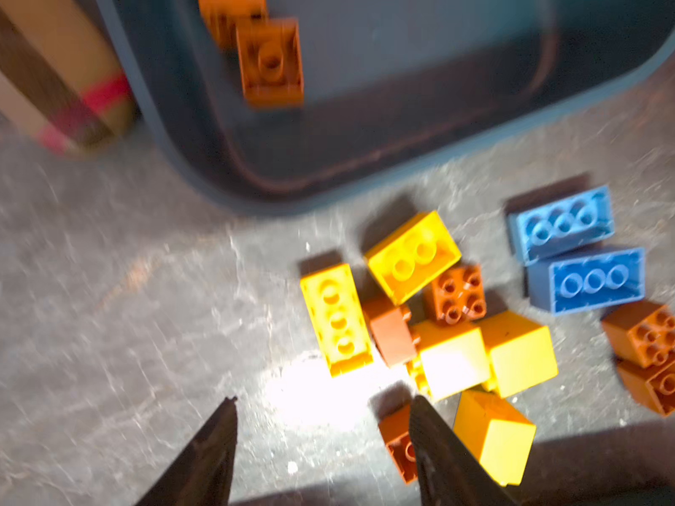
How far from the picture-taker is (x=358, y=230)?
189mm

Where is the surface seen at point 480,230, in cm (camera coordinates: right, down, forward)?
(9.8, -1.4, 20.1)

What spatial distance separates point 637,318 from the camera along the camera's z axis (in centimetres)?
20.6

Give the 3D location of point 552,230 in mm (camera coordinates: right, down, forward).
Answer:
(143, -14, 197)

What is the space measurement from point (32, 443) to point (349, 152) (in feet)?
0.887

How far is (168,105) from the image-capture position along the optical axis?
11.6 cm

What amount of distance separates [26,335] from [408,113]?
271mm

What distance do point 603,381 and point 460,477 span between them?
0.802 ft

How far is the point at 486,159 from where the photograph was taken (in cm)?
19.5

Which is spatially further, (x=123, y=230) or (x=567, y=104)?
(x=123, y=230)

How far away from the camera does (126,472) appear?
7.31 inches

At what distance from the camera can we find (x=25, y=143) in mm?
156

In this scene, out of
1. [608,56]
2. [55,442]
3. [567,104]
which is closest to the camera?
[567,104]

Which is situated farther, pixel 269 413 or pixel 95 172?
pixel 269 413

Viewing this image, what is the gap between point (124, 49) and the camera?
0.101 m

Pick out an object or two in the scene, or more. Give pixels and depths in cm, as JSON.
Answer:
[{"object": "brown brick", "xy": [398, 442], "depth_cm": 18.7}]

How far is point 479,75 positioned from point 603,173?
11.3cm

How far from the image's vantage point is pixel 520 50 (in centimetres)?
18.5
